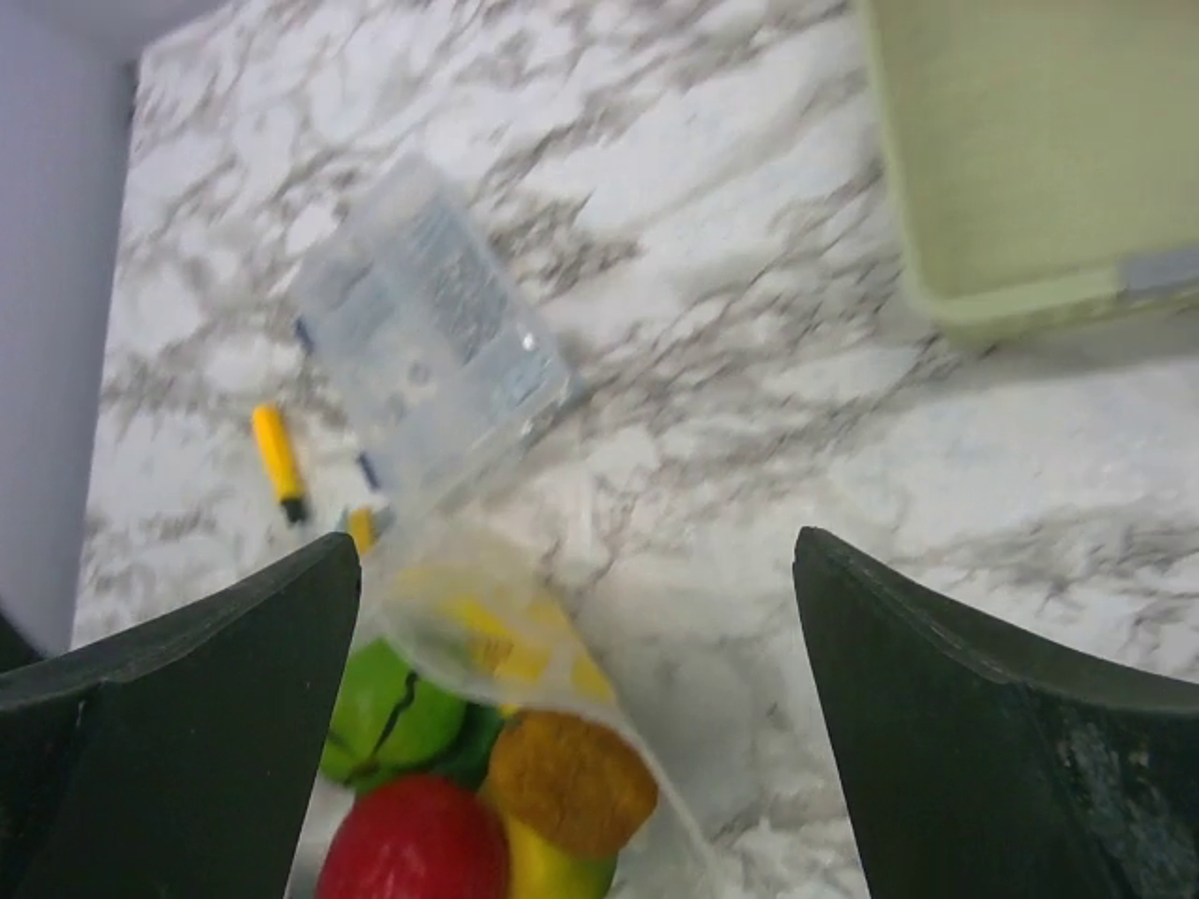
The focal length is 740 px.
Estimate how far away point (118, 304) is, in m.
0.68
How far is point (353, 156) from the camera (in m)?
0.56
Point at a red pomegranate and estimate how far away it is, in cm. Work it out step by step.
Position in the image: (418, 838)
Opposite edges: (336, 837), (503, 837)
Size in pixels = 503 − 336 = 167 px
Physical size ≈ 5.9 cm
Distance from the camera = focal length × physical size / size in pixels = 740 × 5.9 / 167 = 26.1 cm
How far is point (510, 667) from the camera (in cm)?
29.0
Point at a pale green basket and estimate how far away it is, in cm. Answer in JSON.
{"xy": [1042, 117], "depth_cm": 33.7}
